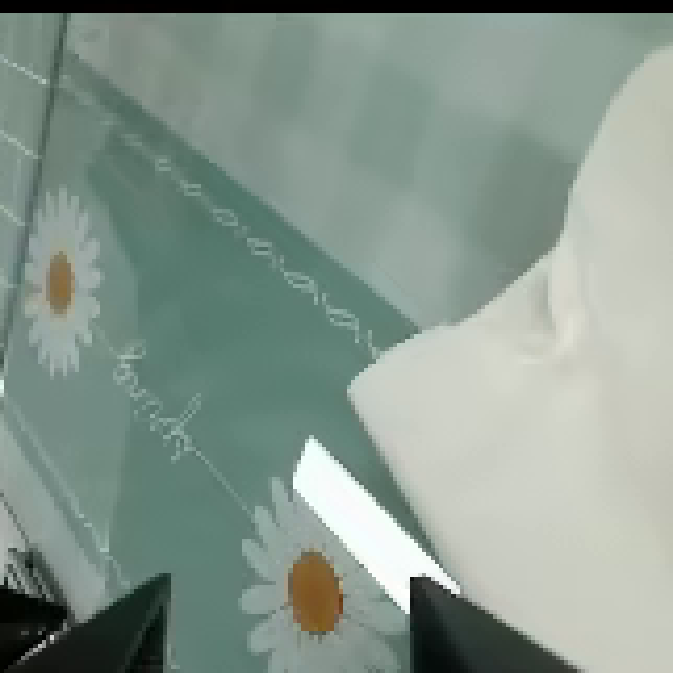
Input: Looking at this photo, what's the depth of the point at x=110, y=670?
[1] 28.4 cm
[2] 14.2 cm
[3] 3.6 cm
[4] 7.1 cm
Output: [2] 14.2 cm
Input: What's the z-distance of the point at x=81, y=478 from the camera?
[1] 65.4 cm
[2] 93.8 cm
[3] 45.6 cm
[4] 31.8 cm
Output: [1] 65.4 cm
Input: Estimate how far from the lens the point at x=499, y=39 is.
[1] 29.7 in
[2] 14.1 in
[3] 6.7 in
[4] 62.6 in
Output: [2] 14.1 in
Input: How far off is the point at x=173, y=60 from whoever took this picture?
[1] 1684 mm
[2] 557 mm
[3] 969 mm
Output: [2] 557 mm
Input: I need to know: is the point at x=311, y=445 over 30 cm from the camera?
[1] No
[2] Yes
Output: [2] Yes
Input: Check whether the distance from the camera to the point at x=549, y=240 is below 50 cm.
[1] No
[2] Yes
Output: [2] Yes
